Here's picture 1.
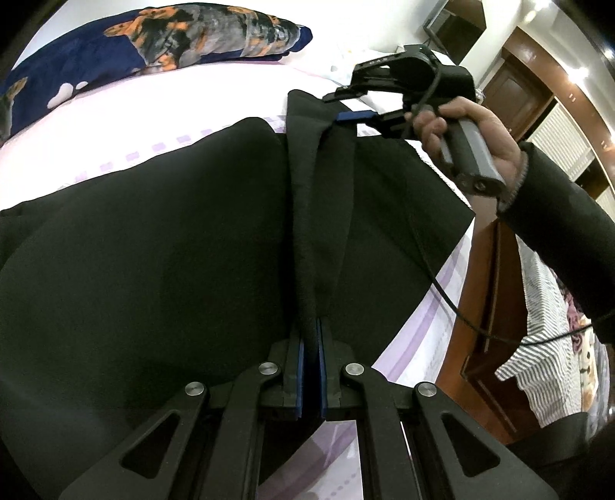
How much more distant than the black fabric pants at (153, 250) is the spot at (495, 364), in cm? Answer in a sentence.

The spot at (495, 364) sits deeper in the scene than the black fabric pants at (153, 250), by 55.6 cm.

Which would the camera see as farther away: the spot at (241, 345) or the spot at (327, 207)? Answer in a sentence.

As for the spot at (241, 345) and the spot at (327, 207), the farther away is the spot at (327, 207).

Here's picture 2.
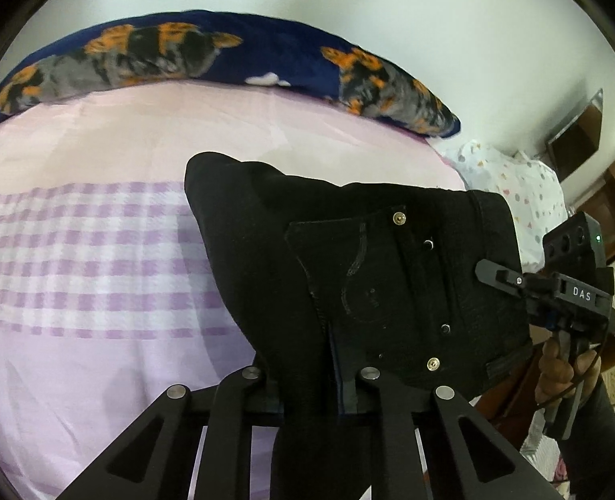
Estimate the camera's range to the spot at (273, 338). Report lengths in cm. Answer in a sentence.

By my estimate, the spot at (273, 338) is 8.2 cm from the camera.

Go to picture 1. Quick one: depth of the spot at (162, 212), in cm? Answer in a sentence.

Relative to the camera, the spot at (162, 212) sits at a depth of 12.2 cm.

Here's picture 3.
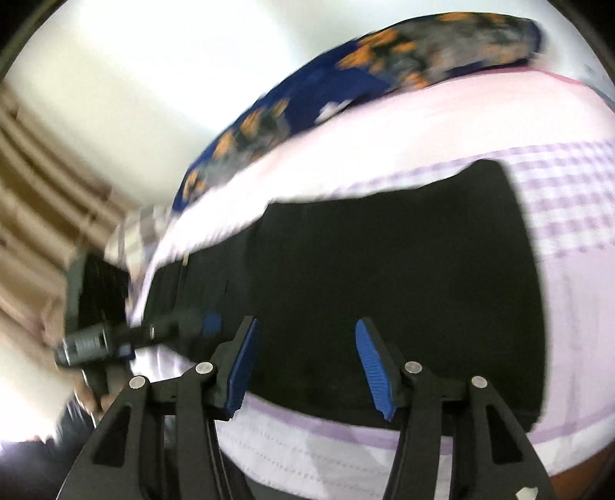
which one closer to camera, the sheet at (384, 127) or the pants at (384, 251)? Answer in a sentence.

Depth-wise, of the sheet at (384, 127) and the pants at (384, 251), the nearer is the pants.

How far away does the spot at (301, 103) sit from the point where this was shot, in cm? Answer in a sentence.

The distance between the lens and the spot at (301, 103) is 38.3 cm.

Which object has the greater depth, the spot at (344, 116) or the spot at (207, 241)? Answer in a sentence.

Between the spot at (344, 116) and the spot at (207, 241), the greater distance from the camera belongs to the spot at (207, 241).

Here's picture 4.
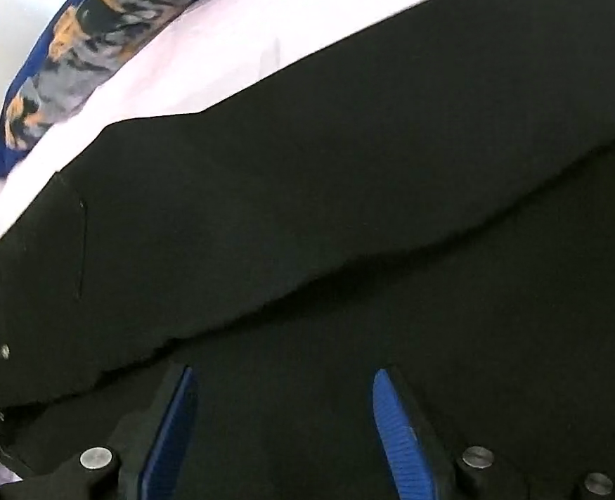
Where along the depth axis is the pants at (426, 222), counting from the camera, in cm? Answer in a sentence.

The pants at (426, 222) lie at roughly 16.0 cm from the camera.

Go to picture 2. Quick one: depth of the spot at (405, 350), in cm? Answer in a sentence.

The camera is separated from the spot at (405, 350) by 11.4 cm.

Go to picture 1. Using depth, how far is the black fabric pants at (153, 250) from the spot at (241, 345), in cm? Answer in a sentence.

In the real scene, the black fabric pants at (153, 250) and the spot at (241, 345) are separated by 7.1 cm, point to point.

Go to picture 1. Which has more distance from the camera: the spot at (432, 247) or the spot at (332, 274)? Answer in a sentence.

Of the spot at (332, 274) and the spot at (432, 247), the camera is farther from the spot at (432, 247).

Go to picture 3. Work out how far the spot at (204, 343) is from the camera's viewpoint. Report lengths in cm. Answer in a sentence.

By my estimate, the spot at (204, 343) is 27.6 cm from the camera.

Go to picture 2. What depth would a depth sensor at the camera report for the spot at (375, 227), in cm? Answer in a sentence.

From the lens, the spot at (375, 227) is about 13.2 cm away.

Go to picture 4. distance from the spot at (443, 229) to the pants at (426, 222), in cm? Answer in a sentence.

The straight-line distance between the spot at (443, 229) and the pants at (426, 222) is 0.8 cm.

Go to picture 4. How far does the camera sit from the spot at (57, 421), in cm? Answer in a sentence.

Seen from the camera, the spot at (57, 421) lies at a depth of 24.7 cm.

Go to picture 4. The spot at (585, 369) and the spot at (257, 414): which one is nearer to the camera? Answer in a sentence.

Of the spot at (585, 369) and the spot at (257, 414), nearest the camera position is the spot at (585, 369).

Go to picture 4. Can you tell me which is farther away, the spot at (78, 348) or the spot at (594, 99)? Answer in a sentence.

Measured from the camera, the farther of the spot at (78, 348) and the spot at (594, 99) is the spot at (78, 348).

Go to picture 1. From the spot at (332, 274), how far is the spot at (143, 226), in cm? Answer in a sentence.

The distance of the spot at (332, 274) from the spot at (143, 226) is about 11.9 cm.

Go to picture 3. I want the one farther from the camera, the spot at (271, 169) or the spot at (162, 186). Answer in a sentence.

Of the spot at (271, 169) and the spot at (162, 186), the one sitting further away is the spot at (162, 186).

